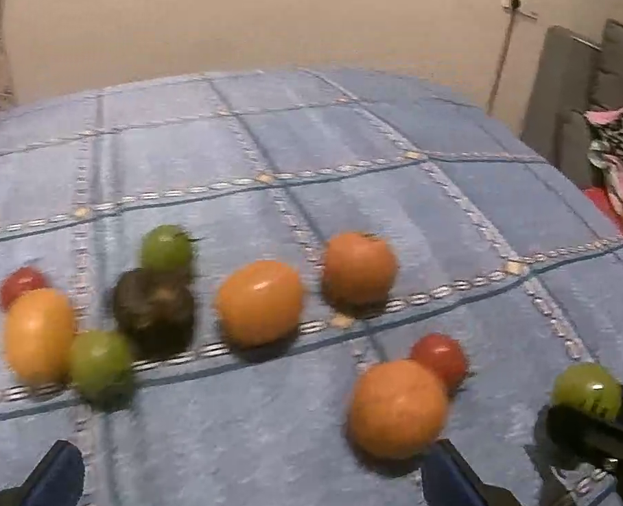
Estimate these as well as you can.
The photo places the point at (77, 151) at a depth of 302mm.
The segment joining the point at (510, 503) and the point at (289, 192) has a length of 238mm.
Measured point to point, the point at (77, 151) and the point at (553, 297) are 363mm apart.
The Euclidean distance from the point at (489, 135) to the point at (536, 454) measures 346mm.
The photo places the point at (545, 436) at a depth of 166mm.
The point at (510, 503) is at a depth of 73mm.
